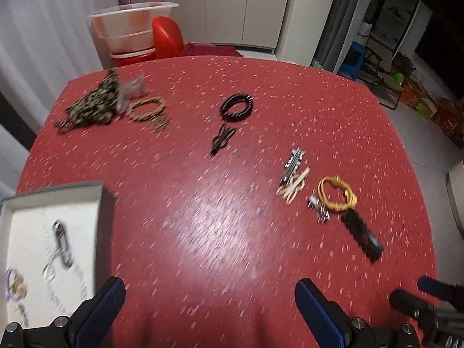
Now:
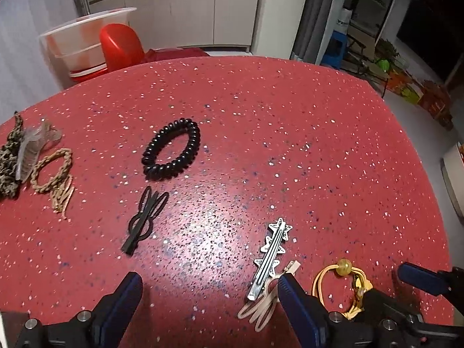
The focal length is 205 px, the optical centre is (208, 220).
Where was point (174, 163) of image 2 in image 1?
[240, 114]
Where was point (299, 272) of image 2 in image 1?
[309, 178]
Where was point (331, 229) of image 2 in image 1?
[328, 162]
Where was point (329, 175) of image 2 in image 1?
[327, 136]
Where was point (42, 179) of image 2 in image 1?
[138, 113]
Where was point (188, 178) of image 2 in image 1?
[247, 124]
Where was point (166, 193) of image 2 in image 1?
[235, 128]
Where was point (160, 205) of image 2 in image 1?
[231, 133]
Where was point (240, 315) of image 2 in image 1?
[278, 193]
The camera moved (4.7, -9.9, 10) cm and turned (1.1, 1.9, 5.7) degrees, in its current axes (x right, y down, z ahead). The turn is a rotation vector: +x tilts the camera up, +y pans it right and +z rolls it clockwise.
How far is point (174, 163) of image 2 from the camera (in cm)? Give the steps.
Match in image 1: (240, 114)
Lens distortion: too large to triangulate
Depth ≈ 15.4 cm
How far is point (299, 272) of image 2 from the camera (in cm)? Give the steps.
Match in image 1: (309, 178)
Lens distortion: too large to triangulate
Depth ≈ 13.7 cm
